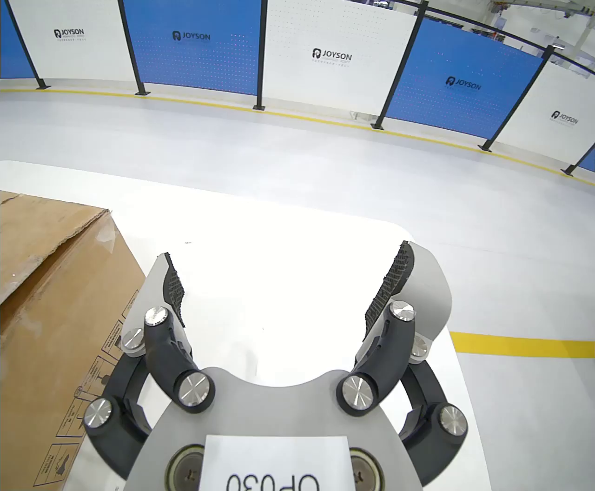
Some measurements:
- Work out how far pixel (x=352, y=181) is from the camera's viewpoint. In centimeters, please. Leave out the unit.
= 176.6
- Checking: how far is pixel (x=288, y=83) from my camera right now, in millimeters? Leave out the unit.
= 2486
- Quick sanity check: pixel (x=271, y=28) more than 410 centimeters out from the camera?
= no
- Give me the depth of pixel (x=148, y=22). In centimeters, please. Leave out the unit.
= 206.4
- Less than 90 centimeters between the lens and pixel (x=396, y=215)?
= no
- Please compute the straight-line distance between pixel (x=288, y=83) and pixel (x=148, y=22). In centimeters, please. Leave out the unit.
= 153.1
